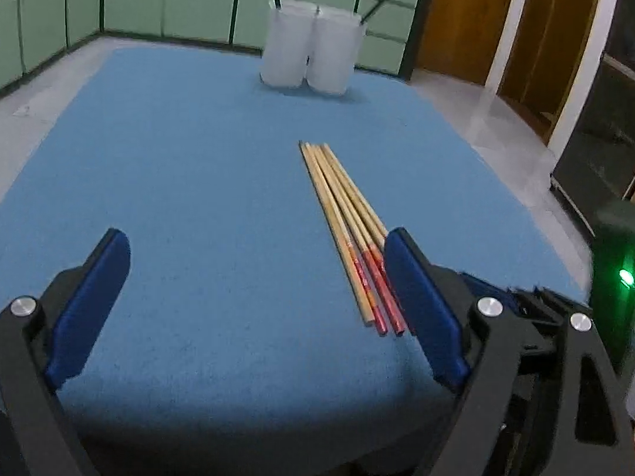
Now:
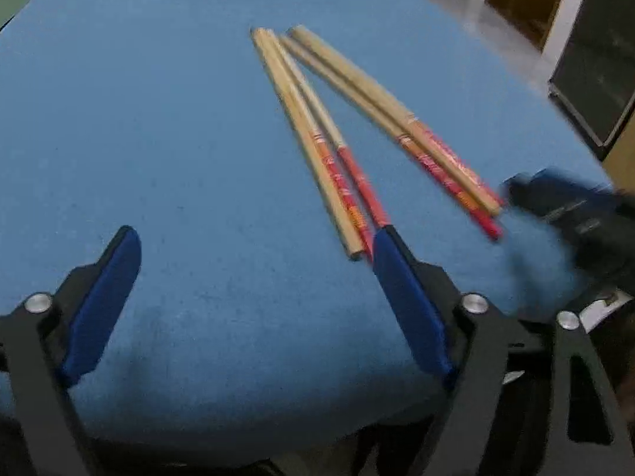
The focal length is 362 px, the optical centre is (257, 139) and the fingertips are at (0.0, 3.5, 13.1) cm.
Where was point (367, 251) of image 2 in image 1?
[376, 321]
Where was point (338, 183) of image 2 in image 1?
[361, 276]
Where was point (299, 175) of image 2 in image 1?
[332, 268]
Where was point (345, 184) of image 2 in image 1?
[366, 276]
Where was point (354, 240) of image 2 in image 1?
[369, 313]
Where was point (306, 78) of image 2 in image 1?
[341, 191]
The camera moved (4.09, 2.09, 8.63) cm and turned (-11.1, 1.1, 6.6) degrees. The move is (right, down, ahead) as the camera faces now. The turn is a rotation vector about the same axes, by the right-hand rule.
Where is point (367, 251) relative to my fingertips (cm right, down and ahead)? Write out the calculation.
Match in image 1: (376, 321)
Lens distortion: too large to triangulate
Estimated depth ≈ 15.9 cm
Right of the camera ≈ 5.2 cm
Down from the camera ≈ 5.3 cm
Offset = (right, down, depth) - fingertips = (5.2, 5.3, 15.9) - (0.0, 3.5, 13.1) = (5.2, 1.8, 2.8) cm
Between the fingers? no
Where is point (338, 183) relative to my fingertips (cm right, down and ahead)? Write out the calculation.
Match in image 1: (361, 276)
Lens distortion: too large to triangulate
Estimated depth ≈ 18.4 cm
Right of the camera = (x - centre x) * depth / focal length = (338 - 257) * 18.4 / 362 = 4.1 cm
Down from the camera = (y - centre y) * depth / focal length = (183 - 139) * 18.4 / 362 = 2.2 cm
Offset = (right, down, depth) - fingertips = (4.1, 2.2, 18.4) - (0.0, 3.5, 13.1) = (4.1, -1.3, 5.3) cm
Between the fingers? no
